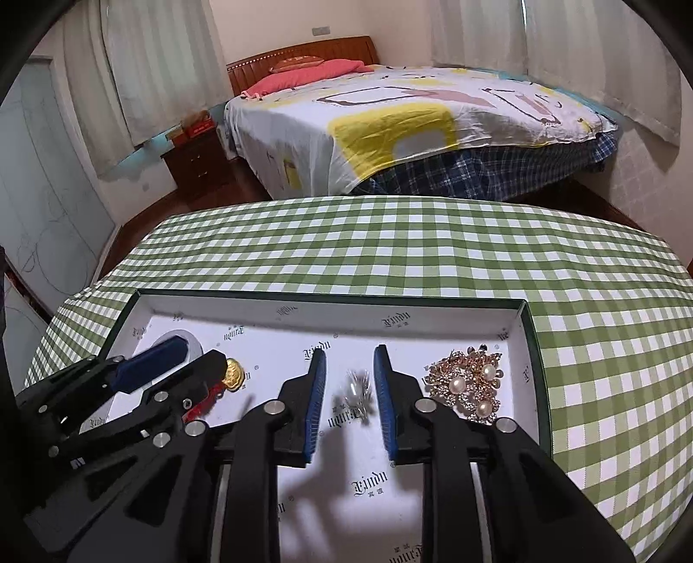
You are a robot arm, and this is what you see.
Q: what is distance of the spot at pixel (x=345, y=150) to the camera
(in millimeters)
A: 311 mm.
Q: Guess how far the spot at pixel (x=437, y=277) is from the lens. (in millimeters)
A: 207 mm.
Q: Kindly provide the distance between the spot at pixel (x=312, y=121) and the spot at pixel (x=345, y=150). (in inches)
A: 3.9 in.
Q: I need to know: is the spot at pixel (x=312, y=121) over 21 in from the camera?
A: No.
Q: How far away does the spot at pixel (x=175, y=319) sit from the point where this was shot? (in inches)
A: 8.3 in.
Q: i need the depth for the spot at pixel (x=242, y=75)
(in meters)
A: 1.475 m.
